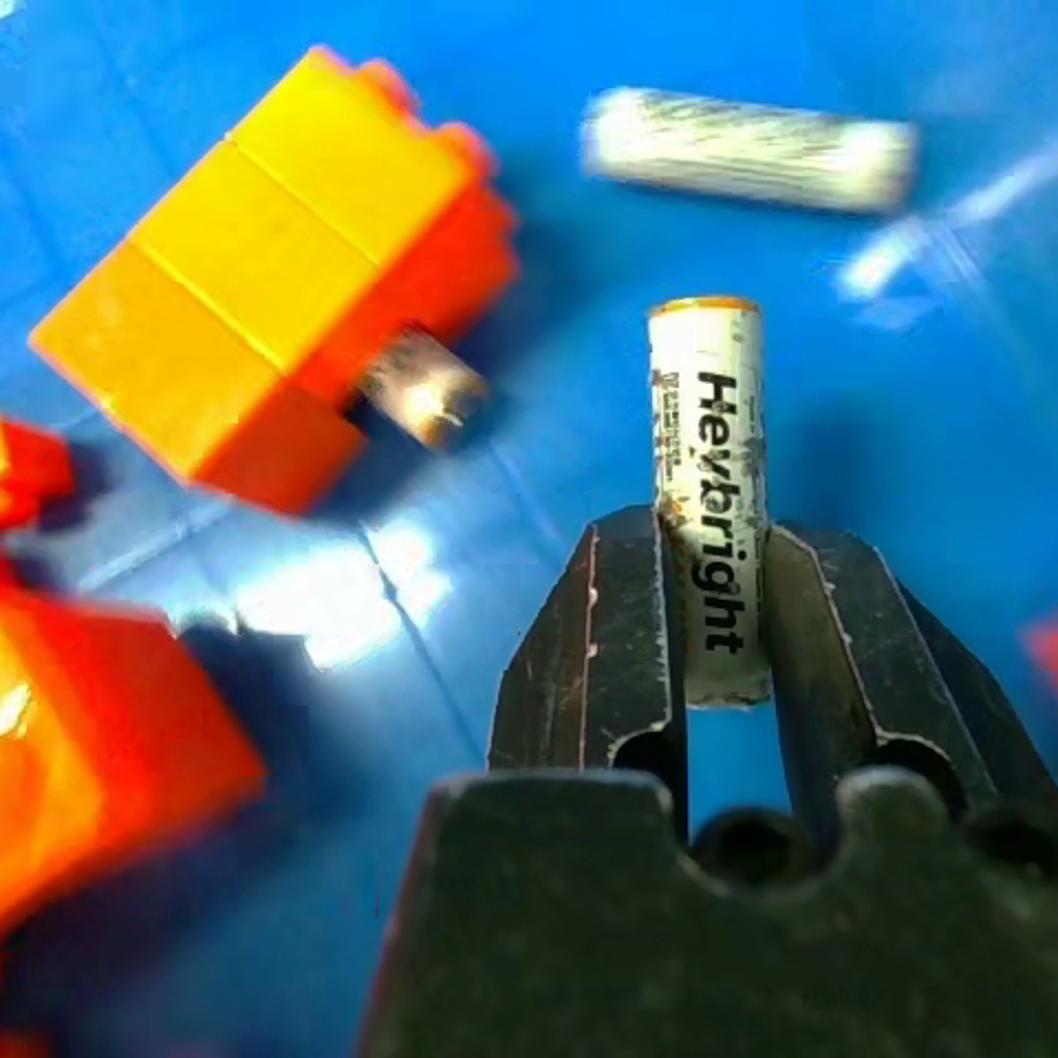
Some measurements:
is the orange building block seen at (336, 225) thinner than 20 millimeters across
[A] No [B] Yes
[A] No
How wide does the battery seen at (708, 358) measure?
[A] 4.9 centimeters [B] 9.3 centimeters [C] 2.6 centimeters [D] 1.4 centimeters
[D] 1.4 centimeters
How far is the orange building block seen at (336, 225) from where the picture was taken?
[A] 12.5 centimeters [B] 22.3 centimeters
[A] 12.5 centimeters
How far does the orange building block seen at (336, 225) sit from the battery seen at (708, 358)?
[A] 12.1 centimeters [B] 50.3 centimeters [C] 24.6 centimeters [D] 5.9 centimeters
[D] 5.9 centimeters
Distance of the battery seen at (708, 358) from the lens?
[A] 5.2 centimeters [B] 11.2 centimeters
[B] 11.2 centimeters
